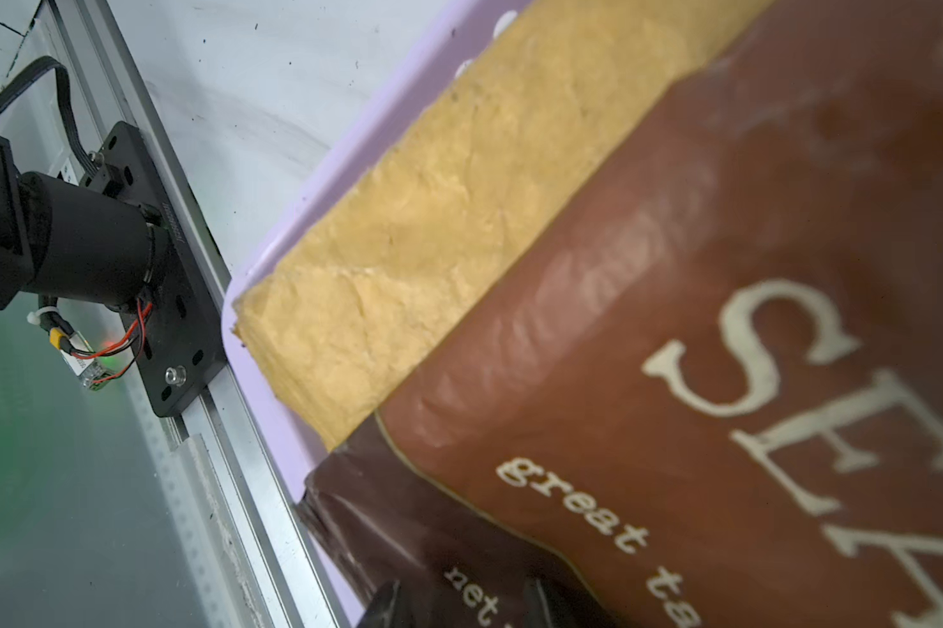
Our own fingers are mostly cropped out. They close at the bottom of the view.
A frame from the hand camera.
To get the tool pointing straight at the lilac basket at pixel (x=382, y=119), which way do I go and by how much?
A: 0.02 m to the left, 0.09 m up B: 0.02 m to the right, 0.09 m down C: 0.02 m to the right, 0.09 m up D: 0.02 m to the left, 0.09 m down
A: 0.02 m to the left, 0.09 m up
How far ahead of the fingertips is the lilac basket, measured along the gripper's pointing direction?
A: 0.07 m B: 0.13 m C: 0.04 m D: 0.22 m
A: 0.07 m
